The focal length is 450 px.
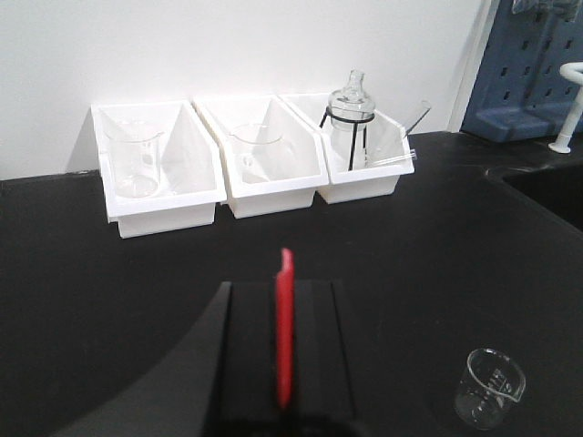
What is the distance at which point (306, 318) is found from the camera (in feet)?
0.315

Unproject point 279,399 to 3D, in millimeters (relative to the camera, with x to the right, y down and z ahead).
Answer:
(0, 35, 80)

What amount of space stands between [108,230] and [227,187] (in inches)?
6.74

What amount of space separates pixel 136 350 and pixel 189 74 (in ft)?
1.498

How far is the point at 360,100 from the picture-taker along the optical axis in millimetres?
709

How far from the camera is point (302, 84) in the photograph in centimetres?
83.8

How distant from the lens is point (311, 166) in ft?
2.240

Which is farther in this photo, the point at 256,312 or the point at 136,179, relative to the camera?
the point at 136,179

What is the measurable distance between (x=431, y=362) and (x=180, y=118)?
0.519 meters

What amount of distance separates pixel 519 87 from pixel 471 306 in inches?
26.94

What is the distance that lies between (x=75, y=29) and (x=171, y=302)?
416 mm

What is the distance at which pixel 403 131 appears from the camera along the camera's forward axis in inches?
28.94

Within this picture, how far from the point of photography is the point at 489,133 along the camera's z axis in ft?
3.212

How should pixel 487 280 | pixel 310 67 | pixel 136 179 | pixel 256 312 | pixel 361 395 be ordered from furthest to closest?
pixel 310 67, pixel 136 179, pixel 487 280, pixel 256 312, pixel 361 395

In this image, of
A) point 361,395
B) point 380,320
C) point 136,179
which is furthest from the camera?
point 136,179

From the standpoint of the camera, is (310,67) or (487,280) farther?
(310,67)

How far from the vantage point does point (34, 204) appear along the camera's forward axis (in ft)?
2.156

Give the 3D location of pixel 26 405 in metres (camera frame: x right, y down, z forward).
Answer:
(-0.223, 0.182, 0.401)

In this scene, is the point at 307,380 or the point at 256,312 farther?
the point at 256,312

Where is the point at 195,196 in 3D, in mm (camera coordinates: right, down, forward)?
(-111, -4, 597)

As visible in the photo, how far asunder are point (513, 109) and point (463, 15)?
282 mm

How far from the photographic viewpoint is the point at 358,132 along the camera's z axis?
0.749m

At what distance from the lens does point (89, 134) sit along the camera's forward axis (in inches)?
28.66
